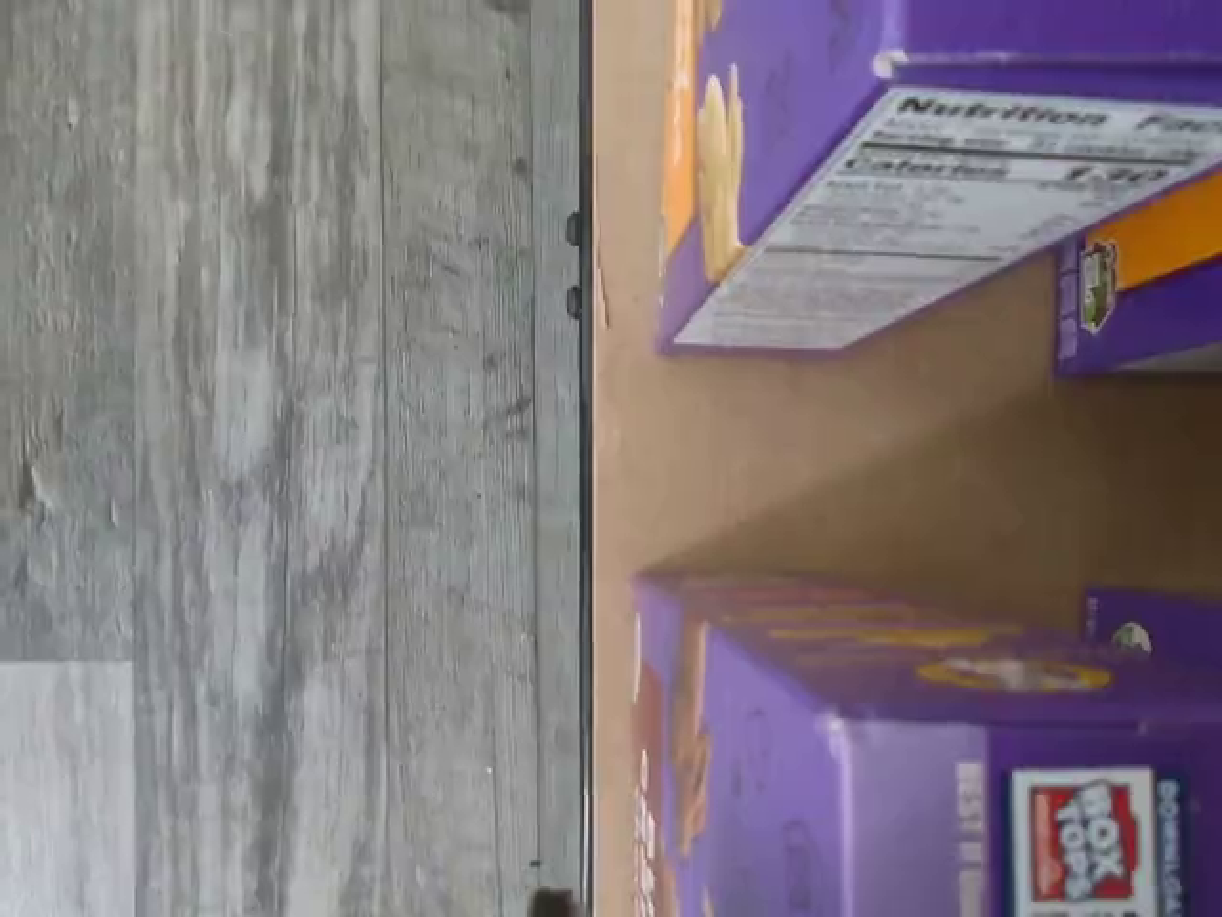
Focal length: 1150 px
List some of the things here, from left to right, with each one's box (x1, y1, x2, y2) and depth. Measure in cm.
- purple snack box: [634, 577, 1222, 917]; 11.8 cm
- purple snack box: [657, 0, 1222, 353]; 13.1 cm
- purple snack box: [1056, 172, 1222, 376]; 26.1 cm
- purple snack box: [1083, 588, 1222, 671]; 25.9 cm

